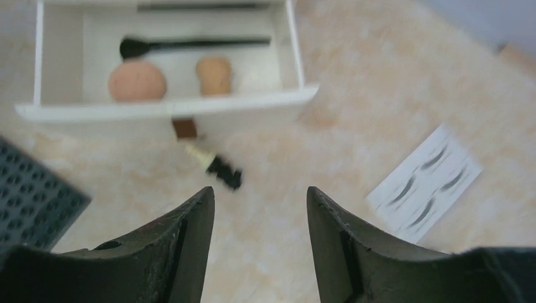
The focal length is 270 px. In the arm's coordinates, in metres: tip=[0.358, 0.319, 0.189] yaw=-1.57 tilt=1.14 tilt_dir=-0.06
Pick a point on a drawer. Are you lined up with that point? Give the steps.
Drawer: at (84, 26)
Where the gripper would land if lowered vertically: (243, 209)
Offset right in the picture ≈ -0.194 m
Offset up in the picture ≈ 0.203 m
Picture right, in the arm's axes = (cos(yaw), sin(yaw)) = (cos(-1.57), sin(-1.57)) = (0.001, -1.000)
Picture up, in the arm's axes = (-sin(yaw), cos(yaw)) = (1.000, 0.001)
Move = offset right × picture right + offset up × picture up = -0.194 × (0.001, -1.000) + 0.203 × (1.000, 0.001) = (0.203, 0.194) m
Target = tip + move = (0.358, 0.319) + (0.203, 0.194) = (0.561, 0.513) m
Distance to move = √(0.203² + 0.194²) = 0.281 m
Lined up (within 0.02 m)? 0.281 ≥ 0.02, so no
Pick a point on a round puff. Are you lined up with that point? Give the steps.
Round puff: at (136, 81)
Where the gripper would land if lowered vertically: (243, 209)
Offset right in the picture ≈ -0.124 m
Offset up in the picture ≈ 0.133 m
Picture right, in the arm's axes = (cos(yaw), sin(yaw)) = (cos(-1.57), sin(-1.57)) = (0.001, -1.000)
Picture up, in the arm's axes = (-sin(yaw), cos(yaw)) = (1.000, 0.001)
Move = offset right × picture right + offset up × picture up = -0.124 × (0.001, -1.000) + 0.133 × (1.000, 0.001) = (0.133, 0.124) m
Target = tip + move = (0.358, 0.319) + (0.133, 0.124) = (0.491, 0.443) m
Distance to move = √(0.133² + 0.124²) = 0.182 m
Lined up (within 0.02 m)? 0.182 ≥ 0.02, so no
